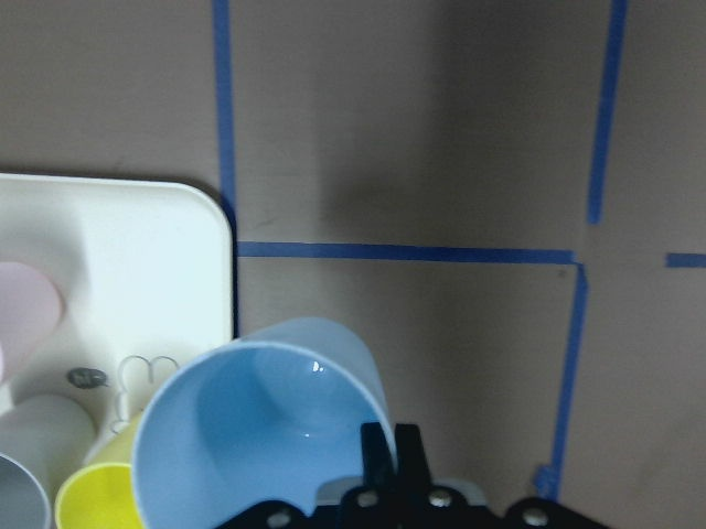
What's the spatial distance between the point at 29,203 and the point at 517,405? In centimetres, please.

35.8 centimetres

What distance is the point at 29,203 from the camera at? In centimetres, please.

32.1 centimetres

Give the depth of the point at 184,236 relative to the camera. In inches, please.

13.0 inches

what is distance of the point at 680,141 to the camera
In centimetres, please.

32.8 centimetres

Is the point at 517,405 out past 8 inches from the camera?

yep

